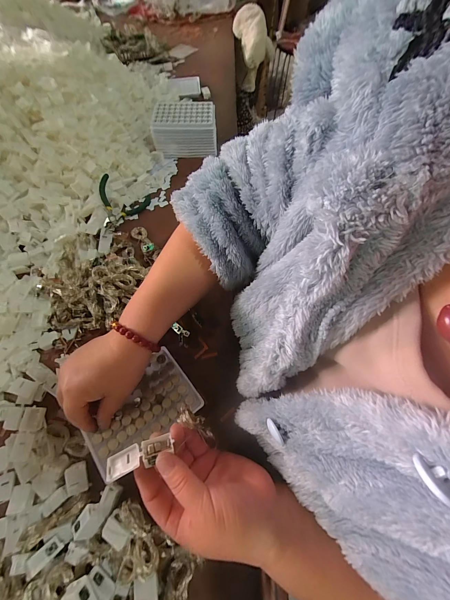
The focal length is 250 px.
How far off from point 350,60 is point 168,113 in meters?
0.498

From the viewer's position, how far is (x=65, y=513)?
25.1 cm

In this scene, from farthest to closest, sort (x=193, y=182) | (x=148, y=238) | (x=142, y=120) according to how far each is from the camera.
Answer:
(x=142, y=120), (x=148, y=238), (x=193, y=182)

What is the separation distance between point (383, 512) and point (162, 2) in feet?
5.763

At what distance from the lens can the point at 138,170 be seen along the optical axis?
0.500 meters

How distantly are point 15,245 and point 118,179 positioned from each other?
0.693 feet

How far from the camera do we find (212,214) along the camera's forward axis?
0.254 metres

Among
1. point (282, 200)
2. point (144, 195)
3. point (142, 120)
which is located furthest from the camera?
point (142, 120)

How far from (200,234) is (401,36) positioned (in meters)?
0.191

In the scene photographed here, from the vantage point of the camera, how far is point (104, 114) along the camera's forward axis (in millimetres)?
499

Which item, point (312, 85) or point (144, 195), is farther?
point (144, 195)

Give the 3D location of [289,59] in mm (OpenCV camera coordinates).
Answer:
(539, -2018, 2095)

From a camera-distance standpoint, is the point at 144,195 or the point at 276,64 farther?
the point at 276,64

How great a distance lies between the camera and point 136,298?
27.3 cm

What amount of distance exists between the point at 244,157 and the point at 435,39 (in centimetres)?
15.6

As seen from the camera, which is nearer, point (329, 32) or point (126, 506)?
point (329, 32)

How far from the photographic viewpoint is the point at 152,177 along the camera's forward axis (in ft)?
1.648

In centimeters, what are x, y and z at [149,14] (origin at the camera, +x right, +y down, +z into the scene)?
(-33.3, -126.5, 110.6)

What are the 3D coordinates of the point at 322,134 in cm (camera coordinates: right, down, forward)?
(6.0, -10.2, 15.3)

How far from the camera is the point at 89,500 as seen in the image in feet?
0.849

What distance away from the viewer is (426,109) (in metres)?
0.109

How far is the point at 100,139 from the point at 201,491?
22.97 inches

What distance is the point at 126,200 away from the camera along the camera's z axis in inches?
18.84
